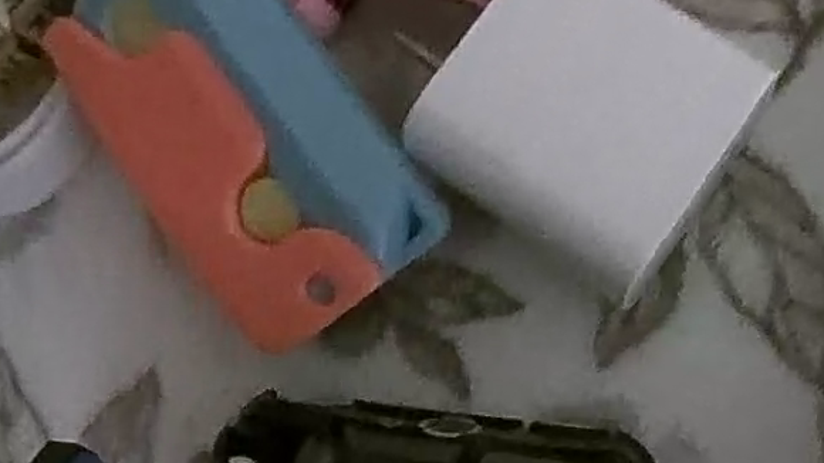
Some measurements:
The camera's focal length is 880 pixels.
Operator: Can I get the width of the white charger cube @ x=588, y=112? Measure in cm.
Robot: 4.0cm
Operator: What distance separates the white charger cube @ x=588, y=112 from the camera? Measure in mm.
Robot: 119mm
